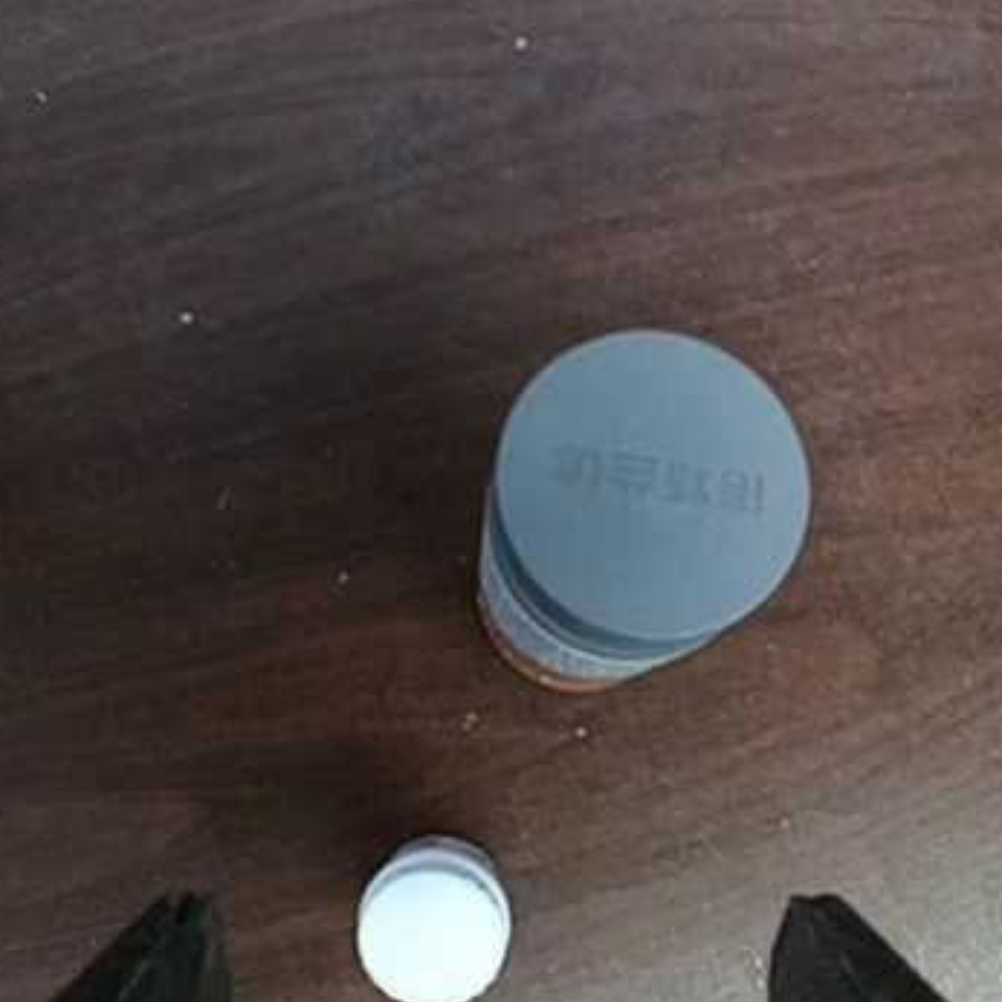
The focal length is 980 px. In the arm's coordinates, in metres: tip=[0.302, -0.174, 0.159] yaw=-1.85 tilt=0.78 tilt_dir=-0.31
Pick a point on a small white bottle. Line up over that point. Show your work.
Small white bottle: at (438, 910)
Where the gripper would land: (488, 876)
Offset right in the image ≈ -0.009 m
Offset up in the image ≈ -0.007 m
Image right, in the arm's axes = (cos(yaw), sin(yaw)) = (cos(-1.85), sin(-1.85)) = (-0.276, -0.961)
Image up, in the arm's axes = (-sin(yaw), cos(yaw)) = (0.961, -0.276)
Move = offset right × image right + offset up × image up = -0.009 × (-0.276, -0.961) + (-0.007) × (0.961, -0.276) = (-0.004, 0.011) m
Target = tip + move = (0.302, -0.174) + (-0.004, 0.011) = (0.298, -0.163) m
Distance to move = √((-0.004)² + 0.011²) = 0.012 m
Lined up to begin with (within 0.02 m)? 0.012 < 0.02, so yes
